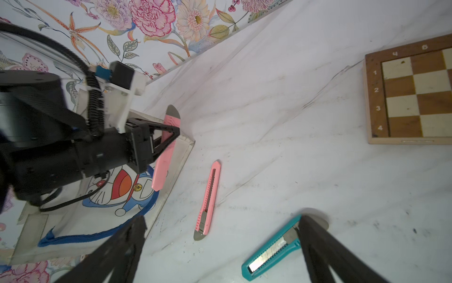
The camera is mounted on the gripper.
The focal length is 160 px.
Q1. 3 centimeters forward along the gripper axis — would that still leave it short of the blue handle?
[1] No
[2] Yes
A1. 2

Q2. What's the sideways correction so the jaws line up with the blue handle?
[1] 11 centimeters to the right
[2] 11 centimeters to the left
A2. 1

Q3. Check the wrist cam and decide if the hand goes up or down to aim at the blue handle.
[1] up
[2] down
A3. 2

